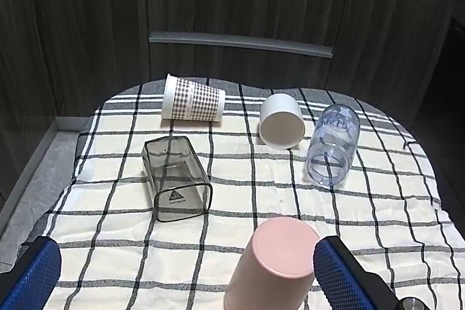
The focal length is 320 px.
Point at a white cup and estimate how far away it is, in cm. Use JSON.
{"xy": [281, 122], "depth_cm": 44.6}
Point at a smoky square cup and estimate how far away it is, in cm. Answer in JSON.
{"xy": [176, 179], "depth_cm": 34.9}
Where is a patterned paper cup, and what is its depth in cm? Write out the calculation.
Location: (192, 104)
Edges: (163, 97), (224, 105)
Size in the image = sqrt((224 - 163)^2 + (105 - 97)^2) = 62 px
Physical size ≈ 9.4 cm
Depth = focal length * physical size / size in the image = 320 * 9.4 / 62 = 48.5 cm
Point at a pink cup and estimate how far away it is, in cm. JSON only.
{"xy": [268, 277], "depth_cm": 21.3}
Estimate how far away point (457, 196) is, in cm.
72.2
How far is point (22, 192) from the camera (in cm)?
98.1
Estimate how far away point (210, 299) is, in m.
0.296
